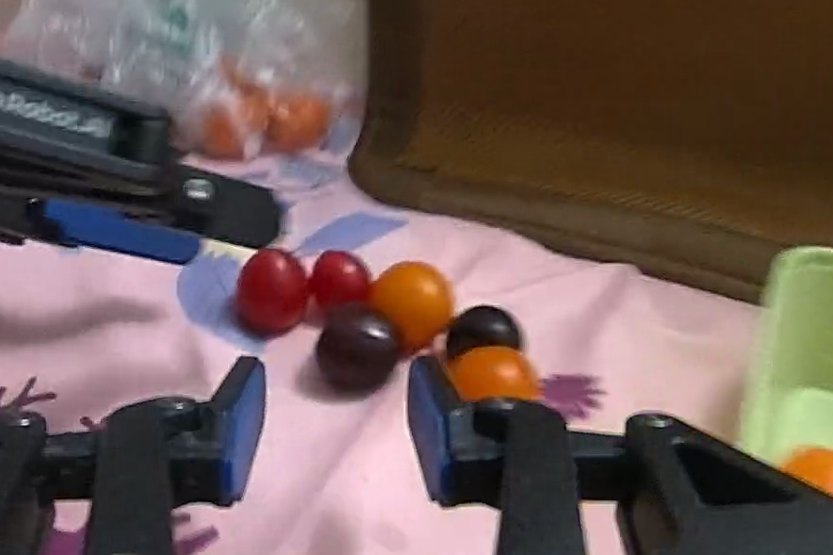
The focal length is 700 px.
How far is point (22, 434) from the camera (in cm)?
8.0
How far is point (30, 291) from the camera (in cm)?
28.1
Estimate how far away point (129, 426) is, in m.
0.086
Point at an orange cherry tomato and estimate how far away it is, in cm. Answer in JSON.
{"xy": [413, 298], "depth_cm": 24.2}
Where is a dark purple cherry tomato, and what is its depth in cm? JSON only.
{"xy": [356, 348], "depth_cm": 22.8}
